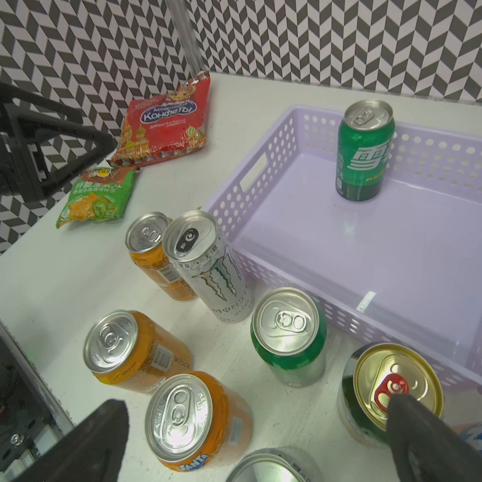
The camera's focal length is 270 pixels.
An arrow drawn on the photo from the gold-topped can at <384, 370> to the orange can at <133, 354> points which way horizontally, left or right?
Left.

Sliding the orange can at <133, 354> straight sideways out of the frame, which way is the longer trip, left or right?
Right.

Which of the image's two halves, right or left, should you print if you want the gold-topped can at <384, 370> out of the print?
Left.

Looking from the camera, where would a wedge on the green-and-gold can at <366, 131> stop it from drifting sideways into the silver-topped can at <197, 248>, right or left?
Left.

